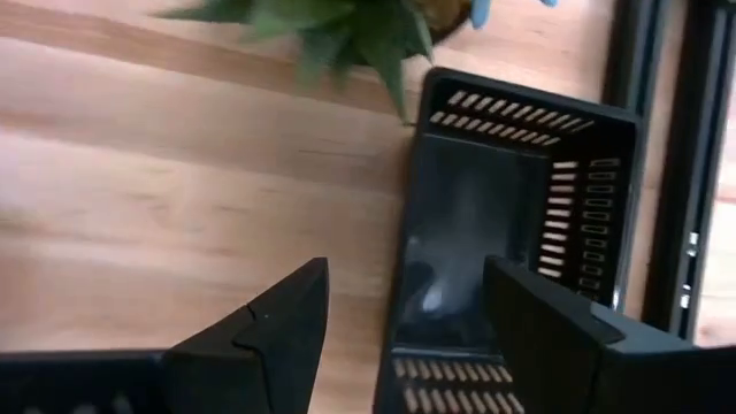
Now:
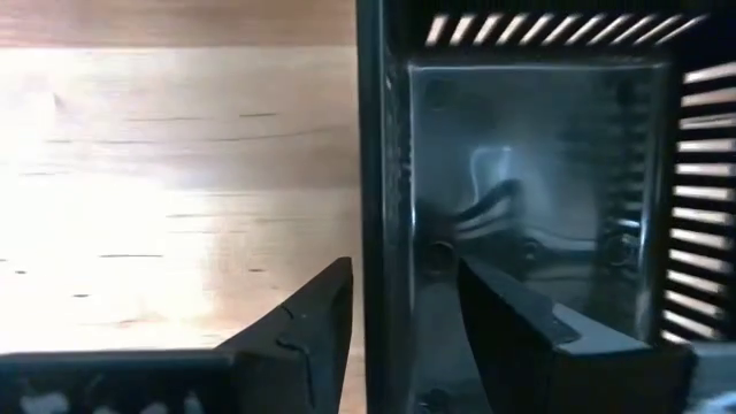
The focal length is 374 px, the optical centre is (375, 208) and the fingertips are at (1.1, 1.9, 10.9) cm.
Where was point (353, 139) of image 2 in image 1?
[381, 167]
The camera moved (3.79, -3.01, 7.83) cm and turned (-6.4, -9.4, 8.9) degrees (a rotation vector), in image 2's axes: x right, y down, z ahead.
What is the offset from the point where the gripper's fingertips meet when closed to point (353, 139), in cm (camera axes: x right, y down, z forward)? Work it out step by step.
In image 1: (381, 167)
Lens distortion: small
Without the rotation = (381, 167) rotated by (6.4, 9.4, -8.9) degrees = (434, 118)
Parallax in x = 434 - 353 = 81 px
Pixels from centre = 434 - 375 = 59 px
Depth = (focal length * move right - pixels from centre * move ahead) / parallax = (374 * 3.79 - 59 * 7.83) / 81 = (1417.46 - 461.97) / 81 = 955.49 / 81 = 11.8 cm
Right of the camera = (x - centre x) * depth / focal length = (353 - 375) * 11.8 / 374 = -0.7 cm
Down from the camera = (y - centre y) * depth / focal length = (139 - 208) * 11.8 / 374 = -2.2 cm
From the fingertips = (right, down, depth) - fingertips = (-0.7, -2.2, 11.8) - (1.1, 1.9, 10.9) = (-1.8, -4.1, 0.9) cm
Would the fingertips close on that exact spot? no
